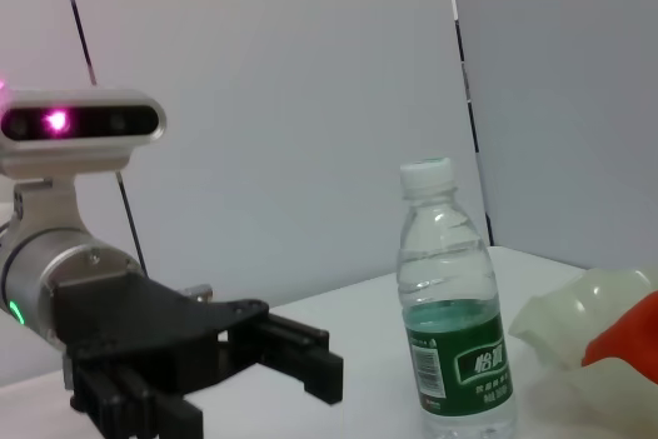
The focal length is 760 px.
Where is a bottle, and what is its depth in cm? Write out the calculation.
Pixel: (454, 310)
Edges: (403, 316), (498, 298)
Apparent size = √((498 - 403)² + (316 - 298)²) = 97 px
Physical size ≈ 5.8 cm
Depth = focal length · physical size / apparent size = 760 · 5.8 / 97 = 45.4 cm
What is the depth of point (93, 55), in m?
0.77
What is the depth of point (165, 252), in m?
0.82
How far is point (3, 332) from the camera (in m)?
0.76
